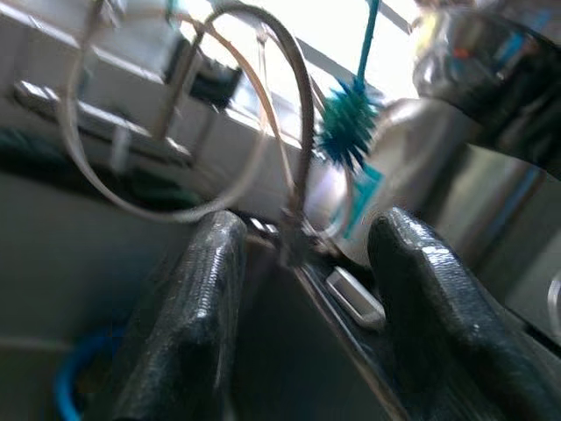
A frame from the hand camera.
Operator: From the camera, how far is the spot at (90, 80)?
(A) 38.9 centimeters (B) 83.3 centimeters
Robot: (A) 38.9 centimeters
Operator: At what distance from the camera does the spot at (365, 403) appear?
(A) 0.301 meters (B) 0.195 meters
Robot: (A) 0.301 meters
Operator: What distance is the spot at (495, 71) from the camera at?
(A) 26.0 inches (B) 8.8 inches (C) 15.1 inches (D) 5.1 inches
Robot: (C) 15.1 inches
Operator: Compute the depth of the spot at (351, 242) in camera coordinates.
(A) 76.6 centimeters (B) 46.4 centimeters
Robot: (B) 46.4 centimeters
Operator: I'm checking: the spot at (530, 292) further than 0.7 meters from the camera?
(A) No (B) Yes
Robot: (A) No
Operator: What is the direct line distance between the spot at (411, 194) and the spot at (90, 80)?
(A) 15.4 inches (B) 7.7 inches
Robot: (A) 15.4 inches
